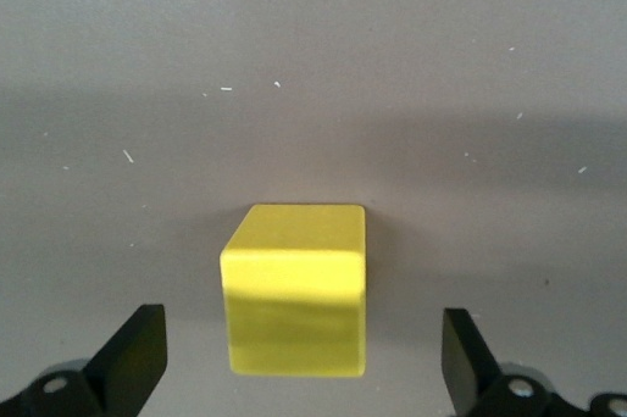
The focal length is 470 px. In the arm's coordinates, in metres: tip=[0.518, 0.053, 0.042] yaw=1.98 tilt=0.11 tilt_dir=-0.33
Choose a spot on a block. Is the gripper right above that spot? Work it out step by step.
Block: at (297, 287)
Where the gripper would land: (309, 315)
Offset right in the image ≈ -0.004 m
Offset up in the image ≈ 0.011 m
Image right, in the arm's axes = (cos(yaw), sin(yaw)) = (cos(1.98), sin(1.98)) = (-0.398, 0.917)
Image up, in the arm's axes = (-sin(yaw), cos(yaw)) = (-0.917, -0.398)
Move = offset right × image right + offset up × image up = -0.004 × (-0.398, 0.917) + 0.011 × (-0.917, -0.398) = (-0.008, -0.008) m
New position = tip + move = (0.518, 0.053) + (-0.008, -0.008) = (0.510, 0.045) m
Distance to move = √((-0.008)² + (-0.008)²) = 0.011 m
Lined up (within 0.02 m)? 0.011 < 0.02, so yes
